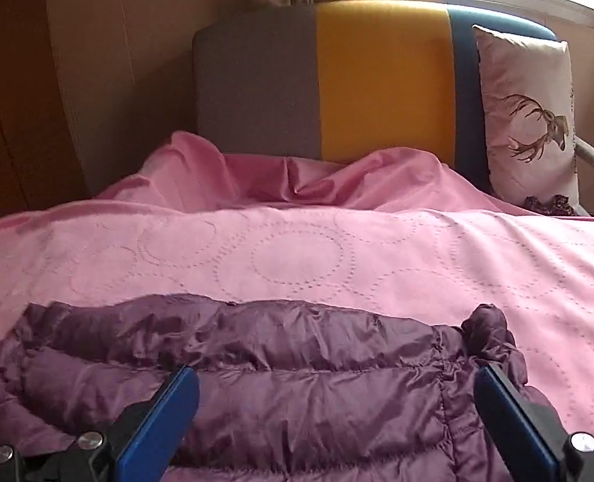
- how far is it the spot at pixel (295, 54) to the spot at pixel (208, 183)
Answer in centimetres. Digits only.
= 44.8
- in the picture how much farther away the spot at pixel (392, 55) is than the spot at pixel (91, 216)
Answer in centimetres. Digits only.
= 30.6
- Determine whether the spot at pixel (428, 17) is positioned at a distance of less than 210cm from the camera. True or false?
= true
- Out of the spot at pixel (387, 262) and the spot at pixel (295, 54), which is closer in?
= spot at pixel (387, 262)
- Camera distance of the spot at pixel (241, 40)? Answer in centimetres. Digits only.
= 95.8
